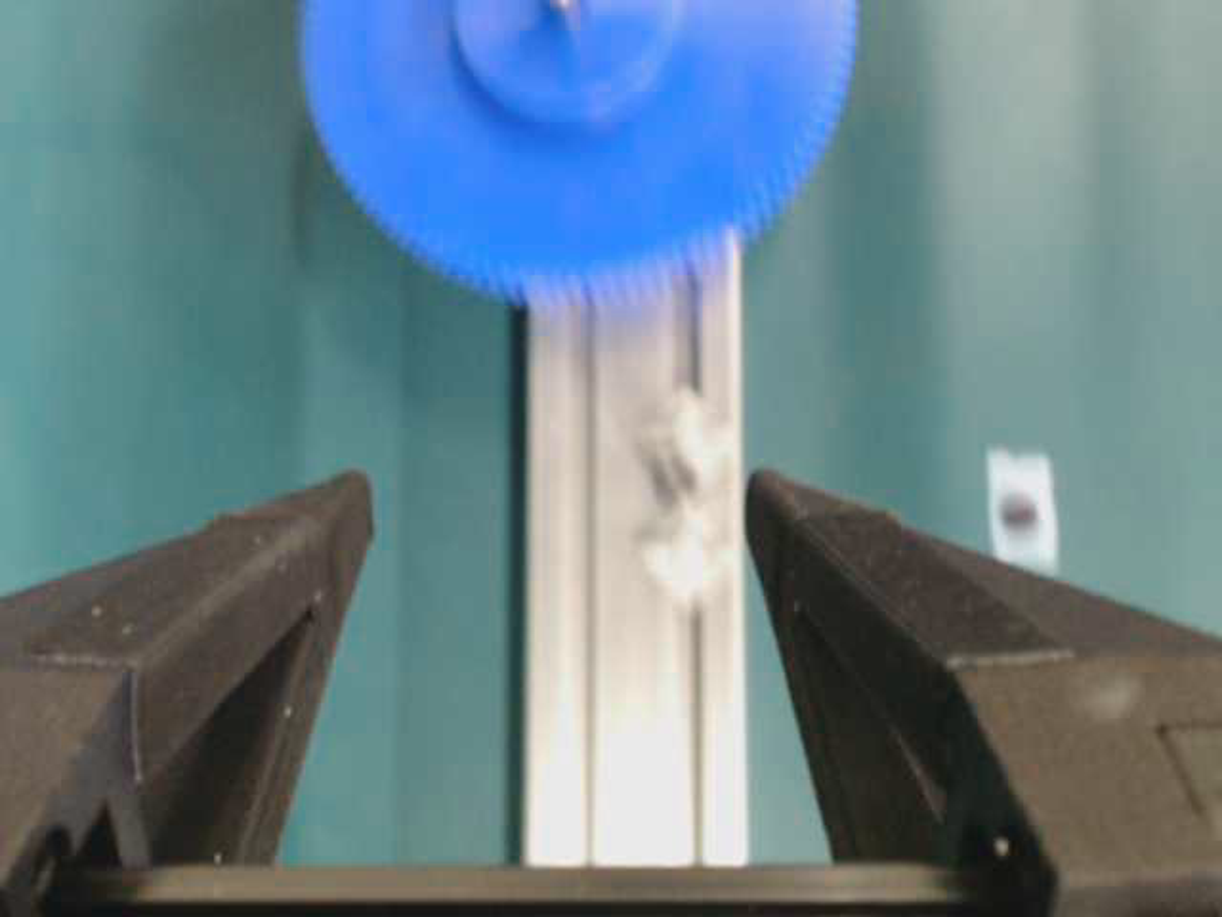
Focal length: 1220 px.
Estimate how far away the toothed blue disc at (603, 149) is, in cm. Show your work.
Actual size: about 13.8 cm
Edge pixels: (327, 149), (821, 149)
Apparent size = 821 - 327 = 494 px
Depth = focal length * actual size / apparent size = 1220 * 13.8 / 494 = 34.1 cm
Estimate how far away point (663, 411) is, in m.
0.35
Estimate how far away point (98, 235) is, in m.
0.40
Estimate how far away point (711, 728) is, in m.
0.34
